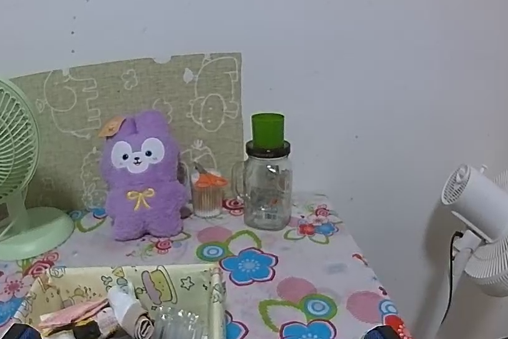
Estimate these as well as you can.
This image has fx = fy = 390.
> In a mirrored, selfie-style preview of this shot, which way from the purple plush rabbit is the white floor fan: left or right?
left
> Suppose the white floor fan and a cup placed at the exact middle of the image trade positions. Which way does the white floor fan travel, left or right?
left
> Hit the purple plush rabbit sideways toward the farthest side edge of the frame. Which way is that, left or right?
right
